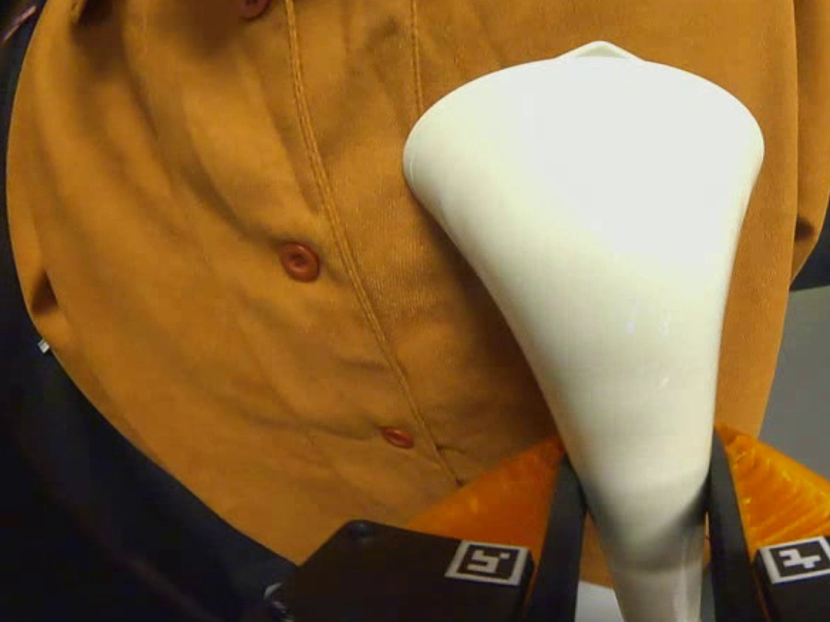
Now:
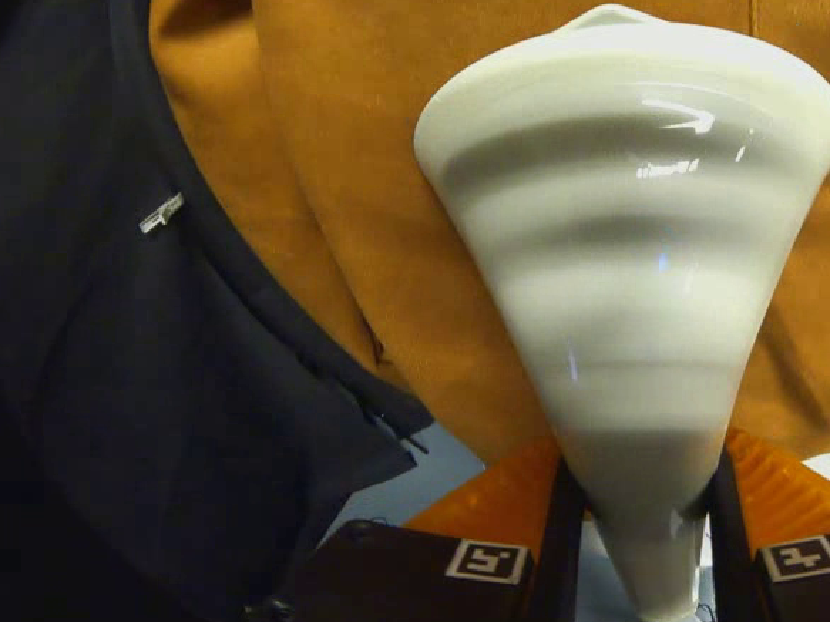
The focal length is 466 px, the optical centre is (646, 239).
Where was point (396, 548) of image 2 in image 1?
on the gripper
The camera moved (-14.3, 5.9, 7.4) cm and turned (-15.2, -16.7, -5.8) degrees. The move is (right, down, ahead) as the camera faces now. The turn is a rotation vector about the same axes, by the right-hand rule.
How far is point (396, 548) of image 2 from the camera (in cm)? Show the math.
In image 1: it moves with the camera, so can't triangulate
Estimated depth ~ 5.7 cm
